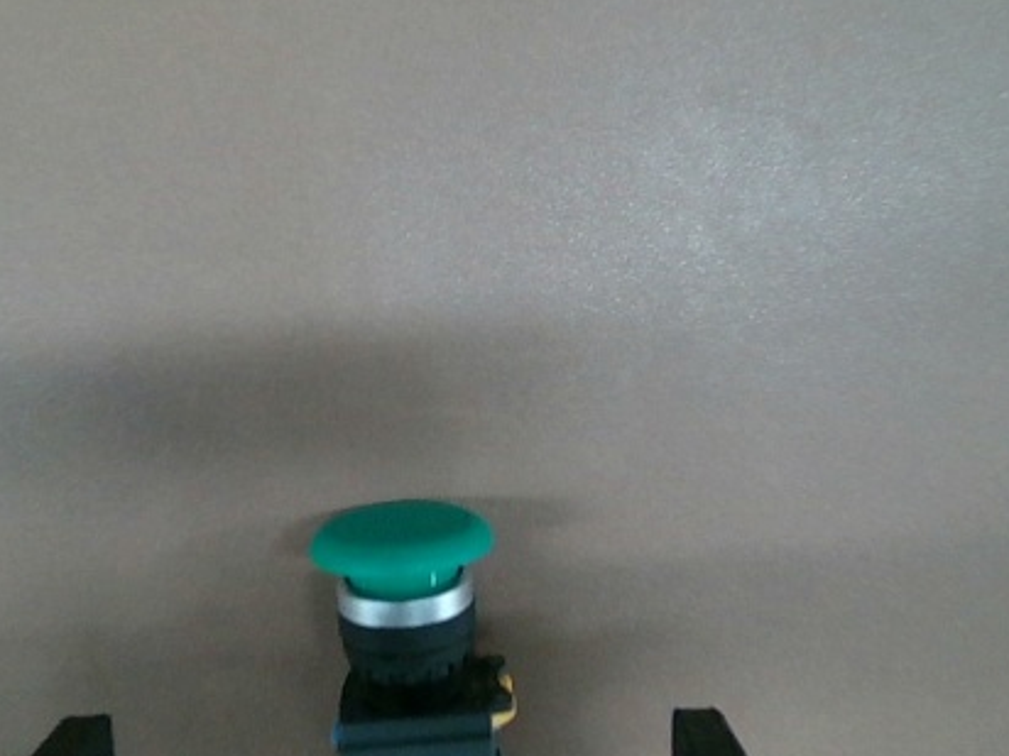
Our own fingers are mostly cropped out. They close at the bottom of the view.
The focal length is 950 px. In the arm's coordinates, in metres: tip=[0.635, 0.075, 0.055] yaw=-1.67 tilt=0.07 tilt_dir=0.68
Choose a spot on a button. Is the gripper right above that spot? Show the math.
Button: at (407, 703)
Where the gripper would land: (411, 659)
Offset right in the image ~ -0.001 m
Offset up in the image ~ -0.010 m
Image right, in the arm's axes = (cos(yaw), sin(yaw)) = (cos(-1.67), sin(-1.67)) = (-0.099, -0.995)
Image up, in the arm's axes = (-sin(yaw), cos(yaw)) = (0.995, -0.099)
Move = offset right * image right + offset up * image up = -0.001 * (-0.099, -0.995) + (-0.010) * (0.995, -0.099) = (-0.010, 0.002) m
Target = tip + move = (0.635, 0.075) + (-0.010, 0.002) = (0.625, 0.077) m
Distance to move = sqrt((-0.010)**2 + 0.002**2) = 0.010 m
Lined up (within 0.02 m)? 0.010 < 0.02, so yes
